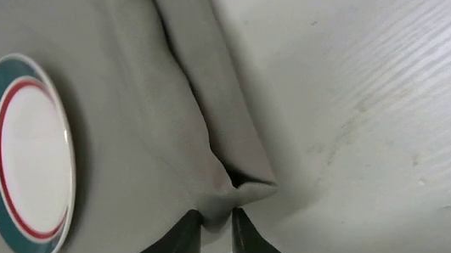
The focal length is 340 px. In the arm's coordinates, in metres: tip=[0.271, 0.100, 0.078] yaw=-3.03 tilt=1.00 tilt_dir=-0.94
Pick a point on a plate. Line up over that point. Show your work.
Plate: at (25, 144)
Going straight down, the gripper lands at: (266, 203)
Offset right in the image ≈ -0.285 m
Offset up in the image ≈ 0.040 m
Image right, in the arm's axes = (cos(yaw), sin(yaw)) = (cos(-3.03), sin(-3.03)) = (-0.994, -0.111)
Image up, in the arm's axes = (-sin(yaw), cos(yaw)) = (0.111, -0.994)
Move = offset right · image right + offset up · image up = -0.285 · (-0.994, -0.111) + 0.040 · (0.111, -0.994) = (0.288, -0.008) m
New position = tip + move = (0.271, 0.100) + (0.288, -0.008) = (0.559, 0.092) m
Distance to move = √(0.288² + (-0.008)²) = 0.288 m
Lined up already (within 0.02 m)? 0.288 ≥ 0.02, so no
